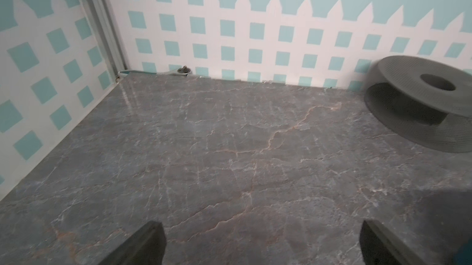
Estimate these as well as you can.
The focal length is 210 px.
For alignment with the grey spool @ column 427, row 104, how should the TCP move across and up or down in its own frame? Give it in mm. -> Right 251 millimetres, then down 35 millimetres
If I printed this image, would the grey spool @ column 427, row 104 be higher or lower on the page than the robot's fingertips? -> Higher
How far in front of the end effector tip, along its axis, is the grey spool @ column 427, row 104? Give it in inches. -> Roughly 8.6 inches
